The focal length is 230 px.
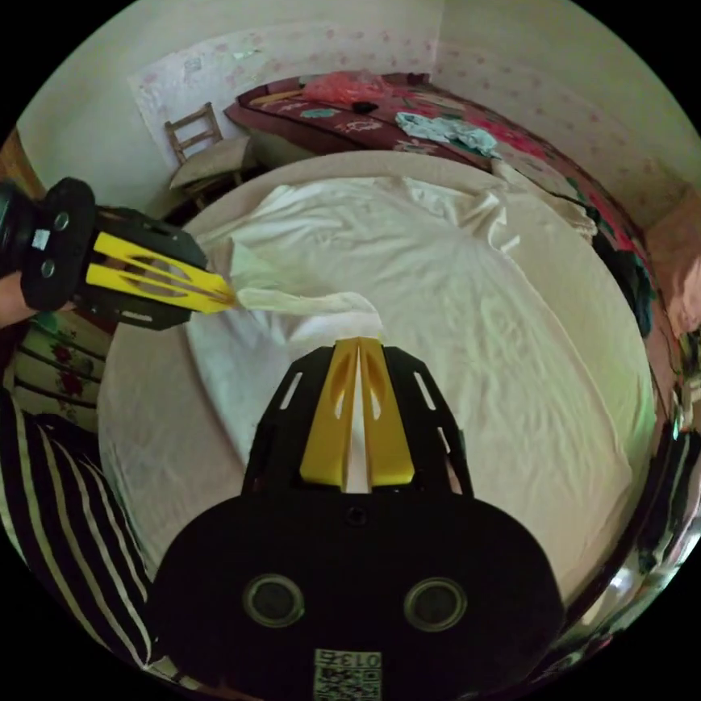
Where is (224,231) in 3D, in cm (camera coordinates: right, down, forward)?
(-19.2, -17.8, 28.5)

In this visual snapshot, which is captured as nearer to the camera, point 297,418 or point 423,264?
point 297,418

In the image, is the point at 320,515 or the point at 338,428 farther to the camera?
the point at 338,428

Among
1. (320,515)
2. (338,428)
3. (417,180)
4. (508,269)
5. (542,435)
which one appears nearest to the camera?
(320,515)

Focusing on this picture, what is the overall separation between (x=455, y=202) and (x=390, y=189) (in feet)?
0.383

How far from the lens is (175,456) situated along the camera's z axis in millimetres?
192

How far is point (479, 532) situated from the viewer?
0.039 metres

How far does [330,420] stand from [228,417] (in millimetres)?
181

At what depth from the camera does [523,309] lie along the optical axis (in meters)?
0.250

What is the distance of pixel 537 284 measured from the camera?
264 mm

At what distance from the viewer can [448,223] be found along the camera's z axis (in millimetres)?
296

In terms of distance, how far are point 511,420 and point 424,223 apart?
0.290 m

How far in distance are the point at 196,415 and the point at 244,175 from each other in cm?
187.9

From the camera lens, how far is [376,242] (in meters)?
0.278

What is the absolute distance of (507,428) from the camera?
20.2cm

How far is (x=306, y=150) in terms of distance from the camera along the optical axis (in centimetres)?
73.6

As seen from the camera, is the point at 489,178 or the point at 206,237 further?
the point at 489,178

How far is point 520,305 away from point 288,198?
0.375 meters

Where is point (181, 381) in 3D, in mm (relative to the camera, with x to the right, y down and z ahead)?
(-195, 37, 220)

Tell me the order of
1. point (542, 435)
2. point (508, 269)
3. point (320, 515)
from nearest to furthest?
point (320, 515) < point (542, 435) < point (508, 269)

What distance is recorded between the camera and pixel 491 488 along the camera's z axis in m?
0.182

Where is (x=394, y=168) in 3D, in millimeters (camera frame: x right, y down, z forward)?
(84, -353, 350)

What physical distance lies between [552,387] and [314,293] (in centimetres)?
31.9
